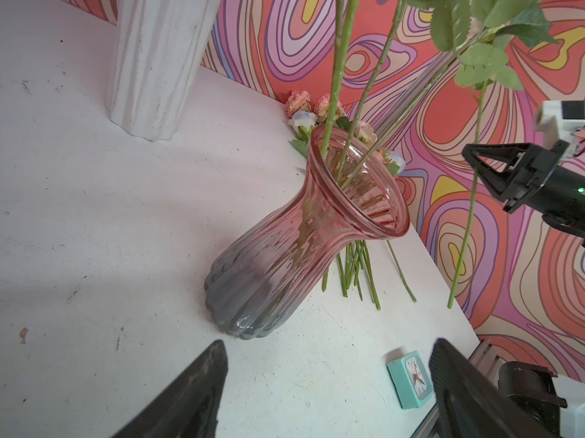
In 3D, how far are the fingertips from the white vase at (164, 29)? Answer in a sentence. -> The distance separating the white vase from the fingertips is 322 mm.
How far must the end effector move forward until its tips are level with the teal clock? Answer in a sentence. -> Ignoring sideways offset, the teal clock is ahead of the fingertips along the approach axis by 171 mm.
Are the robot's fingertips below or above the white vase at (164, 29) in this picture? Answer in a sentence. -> The robot's fingertips appear below the white vase at (164, 29) in the picture.
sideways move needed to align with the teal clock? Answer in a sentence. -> To be in line with the teal clock, the fingertips should slide 123 mm right.
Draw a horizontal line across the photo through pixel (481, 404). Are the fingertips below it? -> No.
